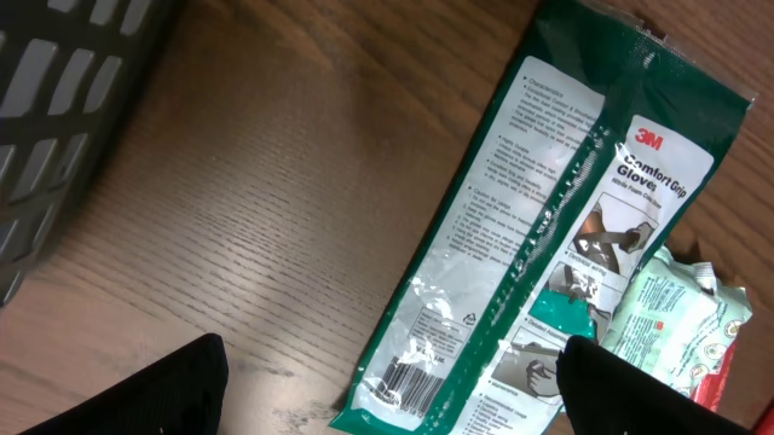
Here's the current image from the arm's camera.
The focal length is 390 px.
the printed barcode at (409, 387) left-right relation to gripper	right
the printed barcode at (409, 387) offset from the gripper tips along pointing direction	4.2in
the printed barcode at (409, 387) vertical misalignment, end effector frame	5.3in down
